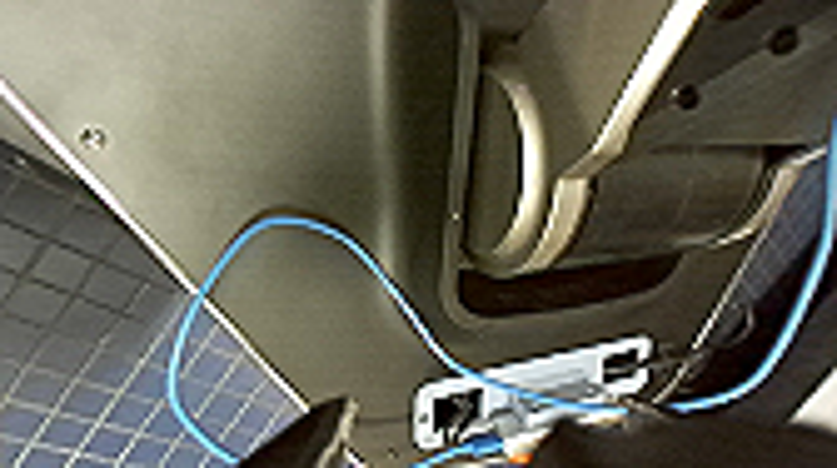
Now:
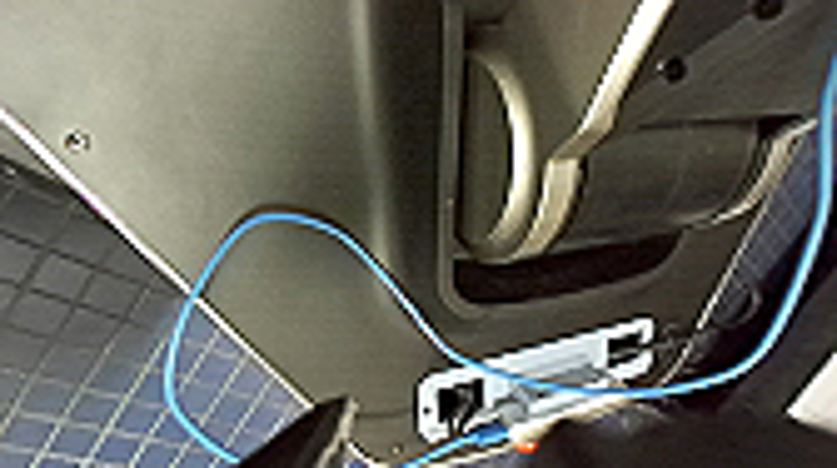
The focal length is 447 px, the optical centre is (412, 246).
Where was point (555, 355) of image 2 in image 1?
[553, 369]
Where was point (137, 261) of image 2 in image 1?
[143, 257]
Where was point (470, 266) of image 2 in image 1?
[475, 276]
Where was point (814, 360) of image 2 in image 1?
[809, 382]
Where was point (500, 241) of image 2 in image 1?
[505, 256]
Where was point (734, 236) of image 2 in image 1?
[735, 257]
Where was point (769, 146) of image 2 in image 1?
[774, 174]
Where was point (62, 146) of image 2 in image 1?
[77, 142]
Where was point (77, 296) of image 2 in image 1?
[76, 287]
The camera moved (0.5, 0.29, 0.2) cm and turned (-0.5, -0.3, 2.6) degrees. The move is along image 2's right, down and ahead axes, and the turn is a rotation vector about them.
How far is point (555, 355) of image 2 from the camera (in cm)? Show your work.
Same point in image 1: (553, 369)
Lens distortion: small
Without the rotation = (553, 369) rotated by (0.5, 0.3, -2.6) degrees = (561, 358)
Parallax in x = 561 - 555 = 6 px, too small to triangulate
Estimated depth ≈ 35.3 cm
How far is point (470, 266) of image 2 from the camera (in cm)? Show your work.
Same point in image 1: (475, 276)
Lens distortion: small
Without the rotation = (475, 276) rotated by (0.5, 0.3, -2.6) degrees = (479, 269)
Parallax in x = 479 - 470 = 9 px, too small to triangulate
Estimated depth ≈ 32.2 cm
